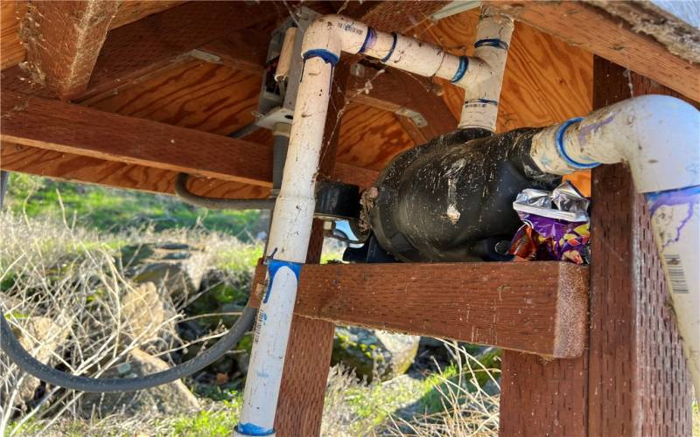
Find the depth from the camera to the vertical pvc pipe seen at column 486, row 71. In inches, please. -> about 44.7 in
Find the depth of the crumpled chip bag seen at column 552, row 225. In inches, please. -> about 33.4 in
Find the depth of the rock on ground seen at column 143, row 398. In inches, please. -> about 133.6 in
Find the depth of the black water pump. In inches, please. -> about 36.5 in
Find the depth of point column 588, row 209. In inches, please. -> about 33.4 in
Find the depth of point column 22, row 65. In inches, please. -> about 51.9 in
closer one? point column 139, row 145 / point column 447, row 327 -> point column 447, row 327
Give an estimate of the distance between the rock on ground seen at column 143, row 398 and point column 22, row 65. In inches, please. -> about 92.4 in
